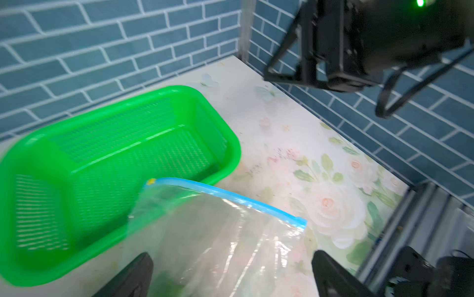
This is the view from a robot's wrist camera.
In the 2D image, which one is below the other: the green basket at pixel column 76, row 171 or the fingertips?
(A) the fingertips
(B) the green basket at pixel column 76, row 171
A
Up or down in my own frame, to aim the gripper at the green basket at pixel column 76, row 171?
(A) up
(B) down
B
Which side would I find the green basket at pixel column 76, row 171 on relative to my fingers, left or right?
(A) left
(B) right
A
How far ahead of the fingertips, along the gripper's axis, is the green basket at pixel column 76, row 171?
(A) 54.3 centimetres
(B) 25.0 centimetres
B
